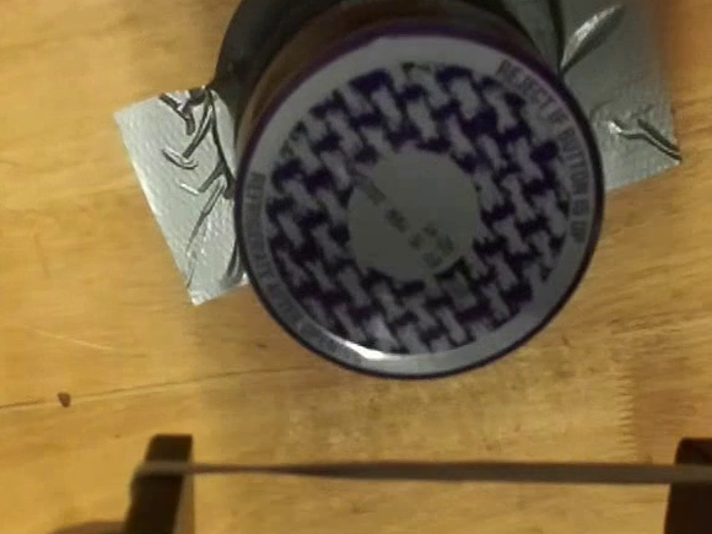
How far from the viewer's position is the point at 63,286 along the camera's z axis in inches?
12.18

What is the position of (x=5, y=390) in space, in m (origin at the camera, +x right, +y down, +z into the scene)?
(-0.131, 0.046, 0.323)

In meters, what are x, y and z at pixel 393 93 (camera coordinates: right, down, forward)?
(0.006, -0.030, 0.159)

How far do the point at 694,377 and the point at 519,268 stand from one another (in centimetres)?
17.8

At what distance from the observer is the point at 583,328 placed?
317 millimetres

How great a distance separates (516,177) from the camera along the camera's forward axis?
16.4 centimetres

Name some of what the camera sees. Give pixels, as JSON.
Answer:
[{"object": "elastic band", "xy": [433, 472]}]

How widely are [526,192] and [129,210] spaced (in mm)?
172

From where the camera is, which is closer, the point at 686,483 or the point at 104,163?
the point at 686,483

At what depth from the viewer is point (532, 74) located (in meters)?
0.156

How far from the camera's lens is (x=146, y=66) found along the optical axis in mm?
285

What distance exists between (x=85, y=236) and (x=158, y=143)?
42mm

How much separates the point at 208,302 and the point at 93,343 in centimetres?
4.5

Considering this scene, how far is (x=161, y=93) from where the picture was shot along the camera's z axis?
0.288 m

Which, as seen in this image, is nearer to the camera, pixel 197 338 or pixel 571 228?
pixel 571 228

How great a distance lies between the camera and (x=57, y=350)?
318mm

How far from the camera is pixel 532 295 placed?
17.3 centimetres

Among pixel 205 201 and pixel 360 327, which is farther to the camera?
pixel 205 201
